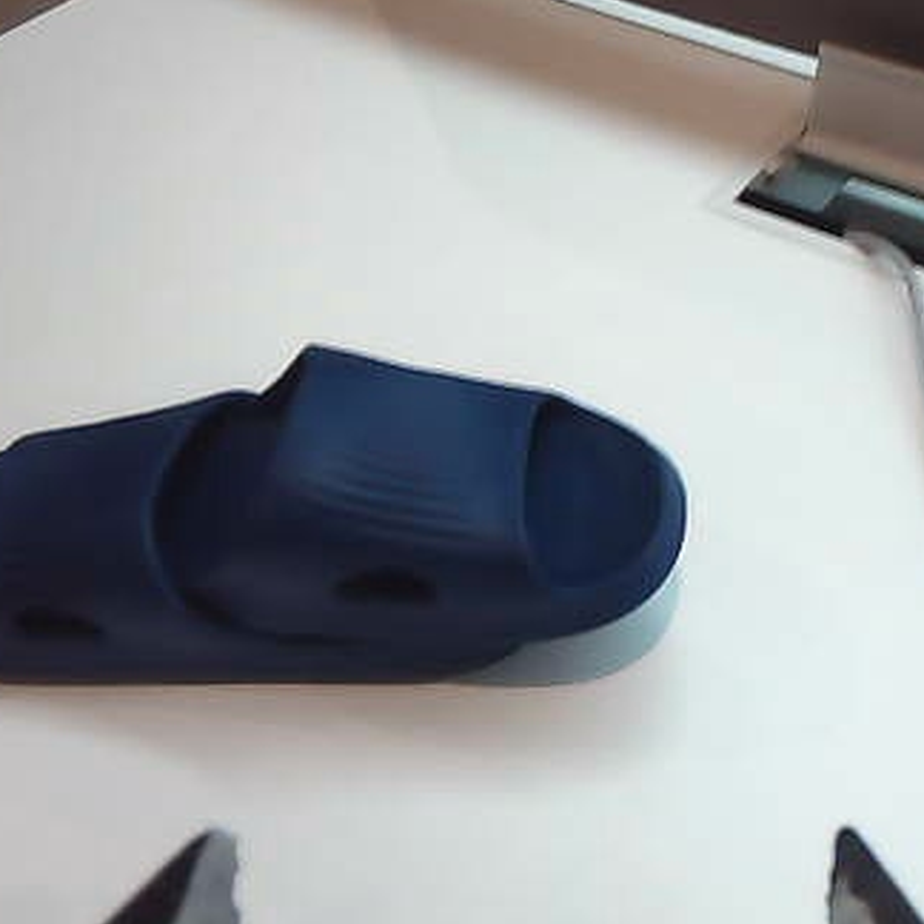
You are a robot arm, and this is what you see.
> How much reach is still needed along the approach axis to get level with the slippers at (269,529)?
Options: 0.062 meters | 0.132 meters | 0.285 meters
0.285 meters
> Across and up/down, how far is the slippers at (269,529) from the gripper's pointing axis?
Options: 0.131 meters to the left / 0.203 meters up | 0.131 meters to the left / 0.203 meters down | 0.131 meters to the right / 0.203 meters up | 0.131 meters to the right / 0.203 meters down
0.131 meters to the left / 0.203 meters down
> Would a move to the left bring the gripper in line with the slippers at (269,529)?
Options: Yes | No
Yes
